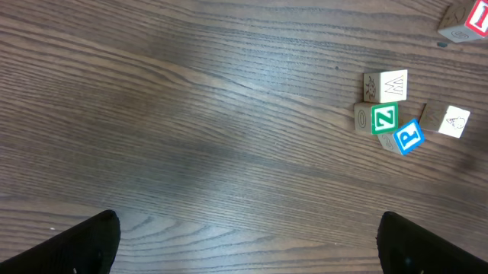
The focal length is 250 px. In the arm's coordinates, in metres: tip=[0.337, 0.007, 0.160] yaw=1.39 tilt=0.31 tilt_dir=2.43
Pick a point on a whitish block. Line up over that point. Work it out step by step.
Whitish block: at (444, 118)
Where the gripper would land: (218, 139)
Error right in the picture ≈ 0.239 m
Error up in the picture ≈ 0.023 m
Picture right, in the arm's axes = (cos(yaw), sin(yaw)) = (cos(1.39), sin(1.39)) = (0.180, 0.984)
Picture up, in the arm's axes = (-sin(yaw), cos(yaw)) = (-0.984, 0.180)
Move = error right · picture right + error up · picture up = 0.239 · (0.180, 0.984) + 0.023 · (-0.984, 0.180) = (0.020, 0.239) m
Target = tip + move = (0.337, 0.007) + (0.020, 0.239) = (0.357, 0.246) m
Length of the move = √(0.020² + 0.239²) = 0.240 m
Already lined up (within 0.02 m)? 0.240 ≥ 0.02, so no
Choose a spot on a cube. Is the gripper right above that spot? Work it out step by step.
Cube: at (385, 84)
Where the gripper would land: (218, 139)
Error right in the picture ≈ 0.163 m
Error up in the picture ≈ 0.058 m
Picture right, in the arm's axes = (cos(yaw), sin(yaw)) = (cos(1.39), sin(1.39)) = (0.180, 0.984)
Picture up, in the arm's axes = (-sin(yaw), cos(yaw)) = (-0.984, 0.180)
Move = error right · picture right + error up · picture up = 0.163 · (0.180, 0.984) + 0.058 · (-0.984, 0.180) = (-0.028, 0.171) m
Target = tip + move = (0.337, 0.007) + (-0.028, 0.171) = (0.309, 0.178) m
Length of the move = √((-0.028)² + 0.171²) = 0.173 m
Lined up (within 0.02 m)? 0.173 ≥ 0.02, so no
